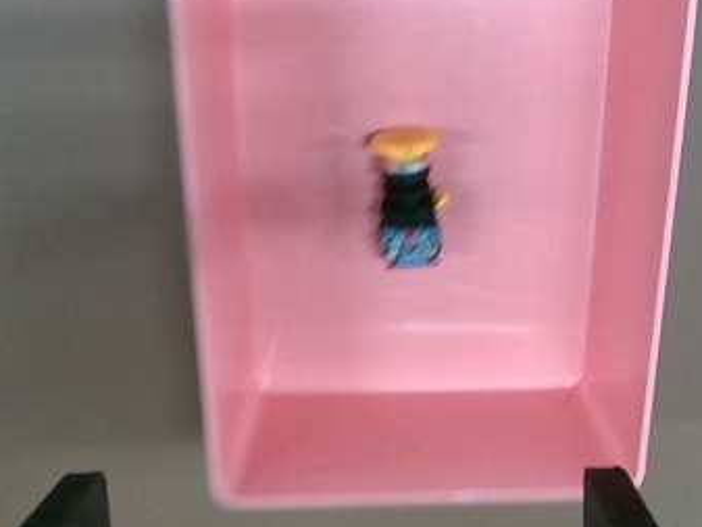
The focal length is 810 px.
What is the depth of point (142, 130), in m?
0.483
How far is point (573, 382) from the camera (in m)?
0.543
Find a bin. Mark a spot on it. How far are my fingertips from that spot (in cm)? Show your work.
Where the fingertips would meet: pixel (347, 482), depth ≈ 16.4 cm
Bin: pixel (201, 209), depth ≈ 41.6 cm
Forward = object depth − fingertip depth = 41.6 − 16.4 = 25.2 cm
Right of the fingertips ≈ -9.2 cm
Down from the fingertips ≈ -4.9 cm
Straight-line distance = √(forward² + right² + down²) = √(25.2² + (-9.2)² + (-4.9)²) = 27.3 cm
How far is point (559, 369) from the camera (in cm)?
54.1
